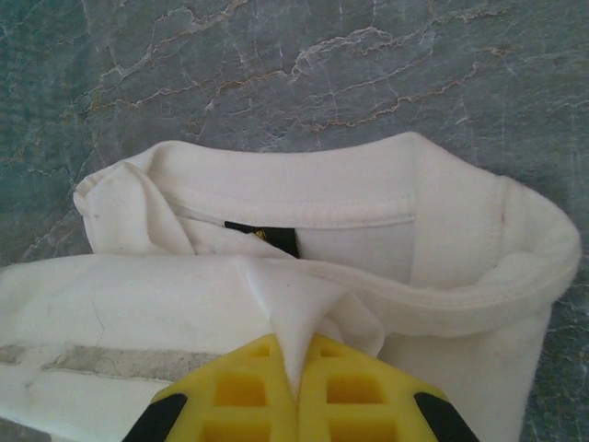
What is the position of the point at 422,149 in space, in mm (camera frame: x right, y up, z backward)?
(41, 22, -117)

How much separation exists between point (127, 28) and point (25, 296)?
149 mm

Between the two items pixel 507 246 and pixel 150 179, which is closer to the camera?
pixel 507 246

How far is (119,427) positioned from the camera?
4.30 inches

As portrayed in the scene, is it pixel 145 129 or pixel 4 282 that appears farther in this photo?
pixel 145 129

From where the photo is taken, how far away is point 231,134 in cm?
16.6

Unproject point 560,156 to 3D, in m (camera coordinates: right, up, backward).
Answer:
(0.078, 0.018, -0.106)

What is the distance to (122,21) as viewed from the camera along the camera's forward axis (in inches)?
7.91

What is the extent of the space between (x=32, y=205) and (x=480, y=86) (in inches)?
11.41

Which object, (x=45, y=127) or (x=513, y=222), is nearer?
(x=513, y=222)

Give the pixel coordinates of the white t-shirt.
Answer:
[368, 193]

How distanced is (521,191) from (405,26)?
0.230ft

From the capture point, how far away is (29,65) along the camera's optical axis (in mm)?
252

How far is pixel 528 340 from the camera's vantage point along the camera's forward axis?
97mm

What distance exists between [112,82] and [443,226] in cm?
19.8

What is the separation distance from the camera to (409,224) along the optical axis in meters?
0.125

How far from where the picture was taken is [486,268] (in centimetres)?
10.5

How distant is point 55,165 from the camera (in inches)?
9.47
